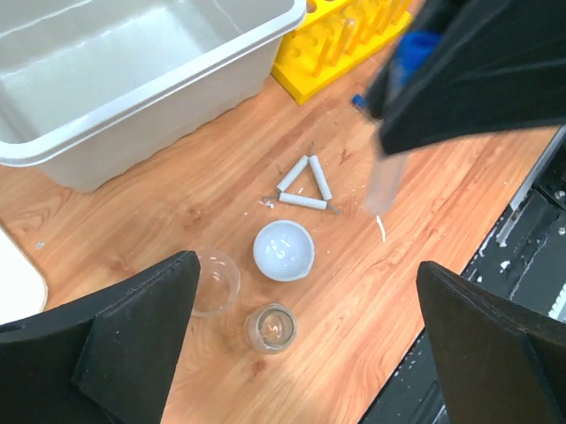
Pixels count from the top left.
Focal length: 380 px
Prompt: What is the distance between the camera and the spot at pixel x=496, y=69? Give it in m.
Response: 0.115m

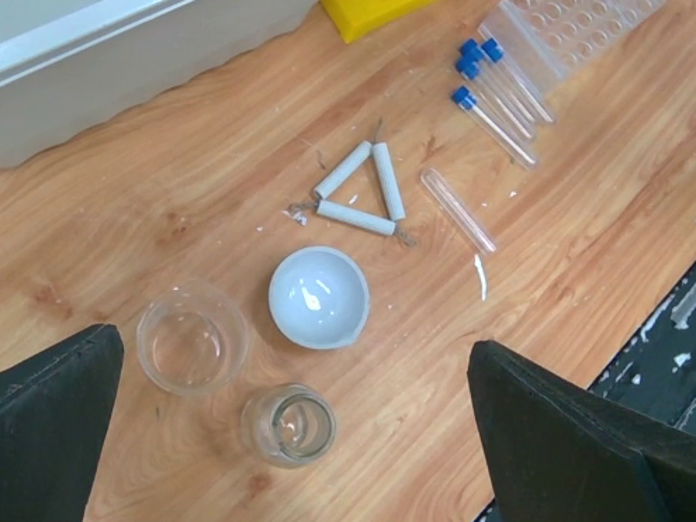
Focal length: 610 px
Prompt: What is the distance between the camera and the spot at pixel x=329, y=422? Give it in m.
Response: 0.307m

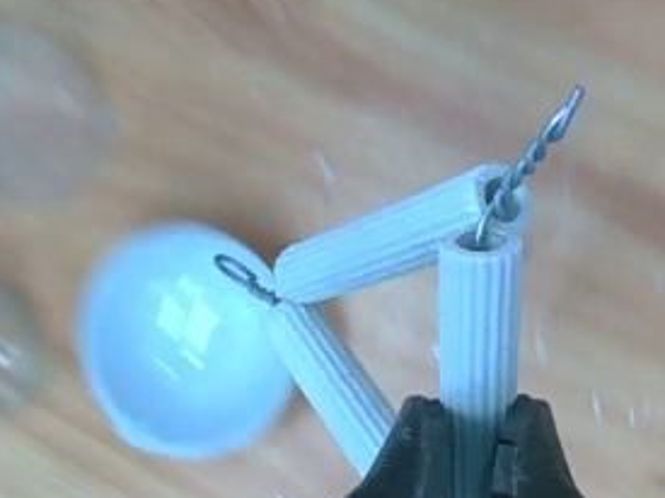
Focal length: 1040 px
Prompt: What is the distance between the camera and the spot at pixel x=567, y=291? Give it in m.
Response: 0.296m

